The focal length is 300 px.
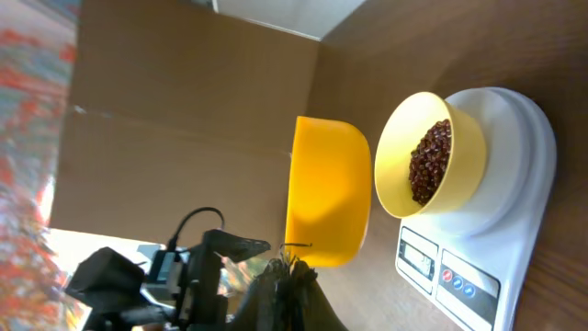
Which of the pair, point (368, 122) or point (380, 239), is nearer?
point (380, 239)

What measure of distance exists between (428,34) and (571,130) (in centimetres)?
26.3

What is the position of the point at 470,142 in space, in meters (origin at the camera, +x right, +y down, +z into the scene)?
(0.145, -0.019, 0.240)

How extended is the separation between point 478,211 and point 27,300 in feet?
10.12

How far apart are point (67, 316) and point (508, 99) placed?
3.09m

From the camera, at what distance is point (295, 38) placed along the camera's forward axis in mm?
1040

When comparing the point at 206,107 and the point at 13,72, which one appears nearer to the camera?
the point at 206,107

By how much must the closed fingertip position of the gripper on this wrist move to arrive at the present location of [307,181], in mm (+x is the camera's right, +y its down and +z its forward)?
(6, -29, 12)

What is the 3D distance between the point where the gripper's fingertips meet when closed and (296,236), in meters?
0.01

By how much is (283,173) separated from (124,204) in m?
0.55

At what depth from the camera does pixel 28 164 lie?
2080 mm

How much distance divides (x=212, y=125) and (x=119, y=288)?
29.10 inches

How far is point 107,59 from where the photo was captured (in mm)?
932

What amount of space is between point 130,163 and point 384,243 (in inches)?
34.38

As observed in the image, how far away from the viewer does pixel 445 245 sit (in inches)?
11.78

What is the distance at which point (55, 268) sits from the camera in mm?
2235

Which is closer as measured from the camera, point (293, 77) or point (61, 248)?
point (293, 77)

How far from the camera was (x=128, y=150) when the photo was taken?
979 millimetres

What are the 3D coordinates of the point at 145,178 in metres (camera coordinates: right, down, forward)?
(-0.491, 0.047, 1.000)

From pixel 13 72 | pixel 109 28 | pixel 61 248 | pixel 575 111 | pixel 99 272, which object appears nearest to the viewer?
pixel 575 111

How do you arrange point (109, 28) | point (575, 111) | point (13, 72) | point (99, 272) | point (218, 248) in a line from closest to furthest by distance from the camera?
point (575, 111)
point (99, 272)
point (218, 248)
point (109, 28)
point (13, 72)

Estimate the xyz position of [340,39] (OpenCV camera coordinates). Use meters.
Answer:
(0.136, -0.347, 0.826)

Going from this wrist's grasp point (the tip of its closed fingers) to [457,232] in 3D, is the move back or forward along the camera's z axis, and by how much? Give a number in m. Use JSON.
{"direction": "forward", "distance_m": 0.178}

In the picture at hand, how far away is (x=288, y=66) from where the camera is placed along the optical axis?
104.7 cm

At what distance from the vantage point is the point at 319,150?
4.39 inches

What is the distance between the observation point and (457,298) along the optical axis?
0.28m

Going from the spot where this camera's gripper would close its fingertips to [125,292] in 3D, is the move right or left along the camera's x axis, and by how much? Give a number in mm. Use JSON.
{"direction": "left", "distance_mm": 194}
